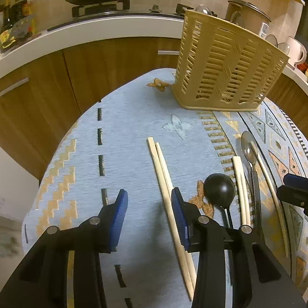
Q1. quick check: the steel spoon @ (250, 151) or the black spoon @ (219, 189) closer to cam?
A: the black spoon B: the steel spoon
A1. A

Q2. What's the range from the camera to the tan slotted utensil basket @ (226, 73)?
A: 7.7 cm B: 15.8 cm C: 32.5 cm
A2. B

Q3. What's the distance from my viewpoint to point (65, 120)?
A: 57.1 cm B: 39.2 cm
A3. B

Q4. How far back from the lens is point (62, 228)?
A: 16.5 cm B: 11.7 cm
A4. B

